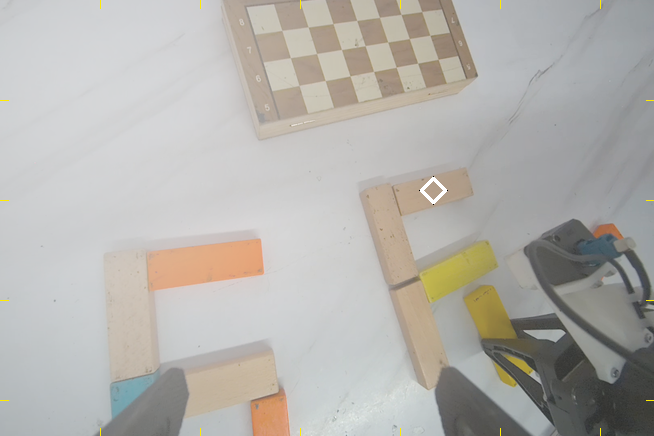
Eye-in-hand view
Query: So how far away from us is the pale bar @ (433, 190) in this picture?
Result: 27.8 centimetres.
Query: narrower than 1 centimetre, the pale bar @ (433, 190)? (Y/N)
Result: N.
